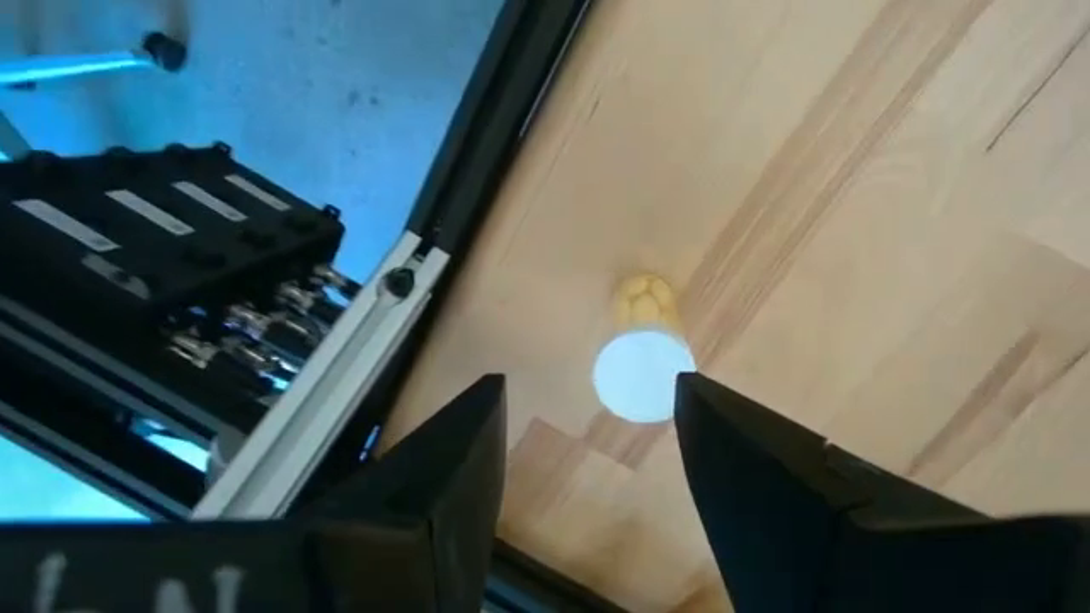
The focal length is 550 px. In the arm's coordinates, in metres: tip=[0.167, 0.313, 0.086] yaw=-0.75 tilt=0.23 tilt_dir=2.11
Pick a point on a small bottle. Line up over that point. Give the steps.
Small bottle: at (642, 368)
Where the gripper would land: (615, 342)
Offset right in the image ≈ 0.007 m
Offset up in the image ≈ -0.006 m
Image right, in the arm's axes = (cos(yaw), sin(yaw)) = (cos(-0.75), sin(-0.75)) = (0.732, -0.682)
Image up, in the arm's axes = (-sin(yaw), cos(yaw)) = (0.682, 0.732)
Move = offset right × image right + offset up × image up = 0.007 × (0.732, -0.682) + (-0.006) × (0.682, 0.732) = (0.001, -0.009) m
New position = tip + move = (0.167, 0.313) + (0.001, -0.009) = (0.168, 0.304) m
Length of the move = √(0.001² + (-0.009)²) = 0.009 m
Lined up already (within 0.02 m)? 0.009 < 0.02, so yes
